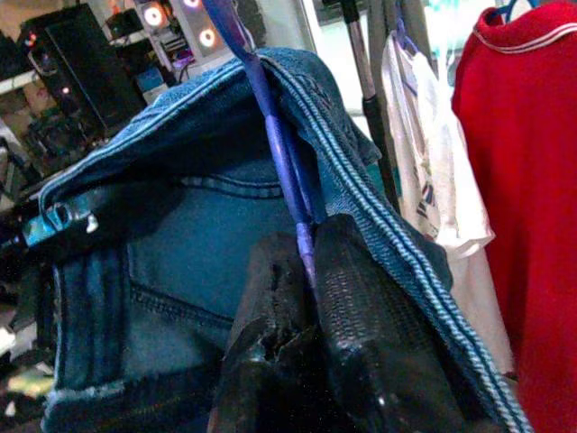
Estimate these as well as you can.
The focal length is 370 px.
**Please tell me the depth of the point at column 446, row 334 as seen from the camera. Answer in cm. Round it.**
6

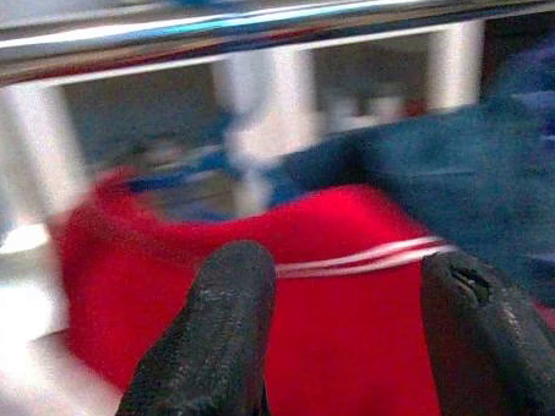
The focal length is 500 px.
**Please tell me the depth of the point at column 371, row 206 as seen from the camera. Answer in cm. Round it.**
21

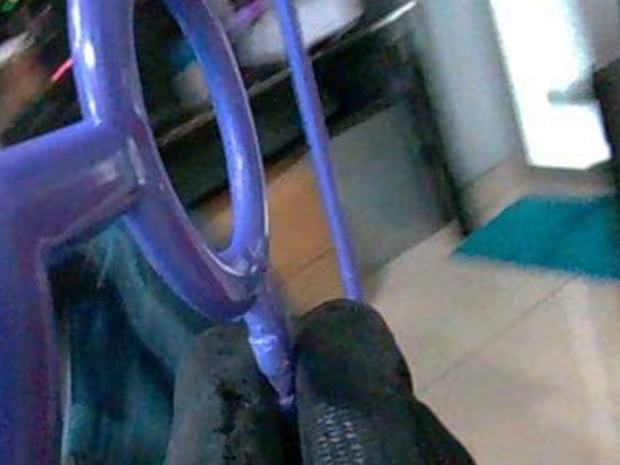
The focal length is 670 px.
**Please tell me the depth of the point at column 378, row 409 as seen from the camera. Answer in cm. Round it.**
7

